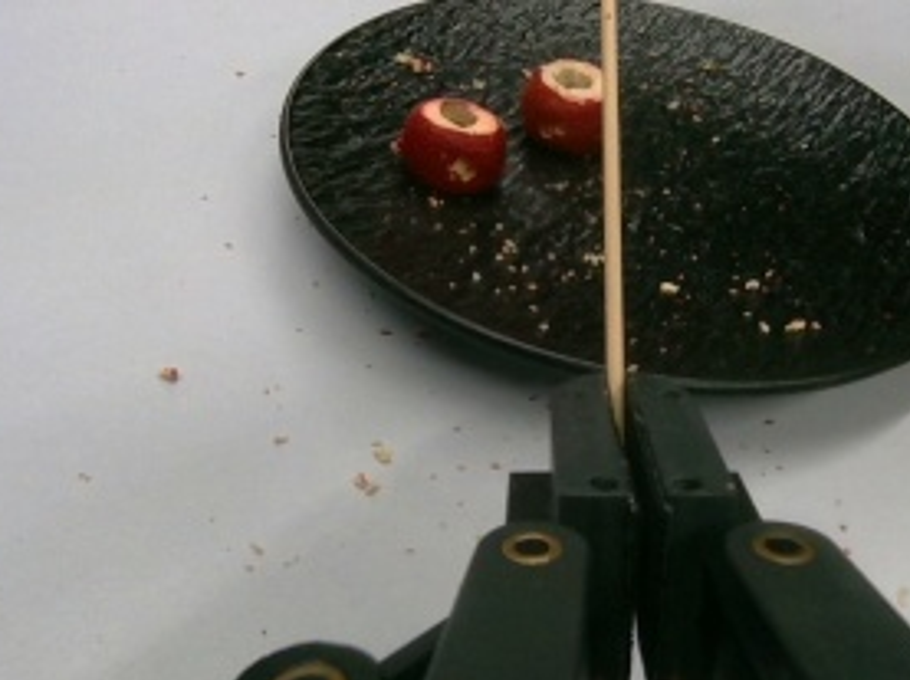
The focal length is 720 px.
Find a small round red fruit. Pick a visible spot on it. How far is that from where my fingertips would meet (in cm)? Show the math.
Where the fingertips would meet: pixel (603, 441), depth ~ 11.4 cm
Small round red fruit: pixel (451, 142), depth ~ 19.2 cm
Ahead = object depth - fingertip depth = 19.2 - 11.4 = 7.8 cm
Right of the fingertips ~ -3.4 cm
Down from the fingertips ~ -7.5 cm
Total distance = sqrt(ahead**2 + right**2 + down**2) = sqrt(7.8**2 + (-3.4)**2 + (-7.5)**2) = 11.3 cm
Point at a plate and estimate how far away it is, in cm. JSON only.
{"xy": [806, 251], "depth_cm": 21.0}
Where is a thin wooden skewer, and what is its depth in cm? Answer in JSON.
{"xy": [615, 405], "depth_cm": 10.0}
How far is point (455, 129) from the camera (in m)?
0.192
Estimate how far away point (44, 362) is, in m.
0.160
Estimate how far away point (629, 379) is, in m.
0.105
